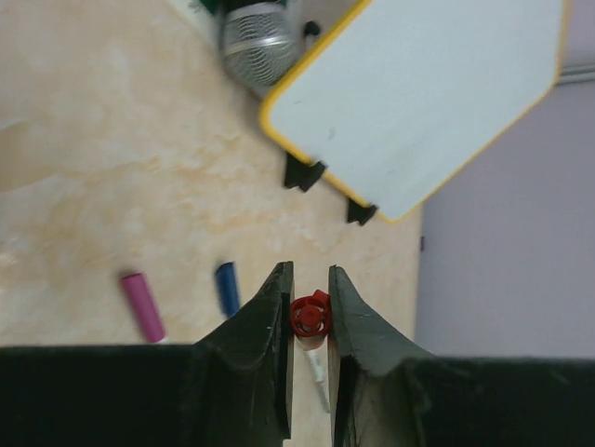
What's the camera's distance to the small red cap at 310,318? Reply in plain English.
The small red cap at 310,318 lies at roughly 11.7 cm from the camera.
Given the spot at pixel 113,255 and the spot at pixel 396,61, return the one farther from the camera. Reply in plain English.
Comparing how far the spot at pixel 113,255 and the spot at pixel 396,61 are from the camera, the farther is the spot at pixel 396,61.
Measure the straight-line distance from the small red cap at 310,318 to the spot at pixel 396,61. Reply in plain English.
The Euclidean distance from the small red cap at 310,318 to the spot at pixel 396,61 measures 25.9 cm.
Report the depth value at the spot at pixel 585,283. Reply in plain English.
Relative to the camera, the spot at pixel 585,283 sits at a depth of 74.0 cm.
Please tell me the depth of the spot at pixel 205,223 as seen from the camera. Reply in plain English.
Measured from the camera, the spot at pixel 205,223 is 27.1 cm away.
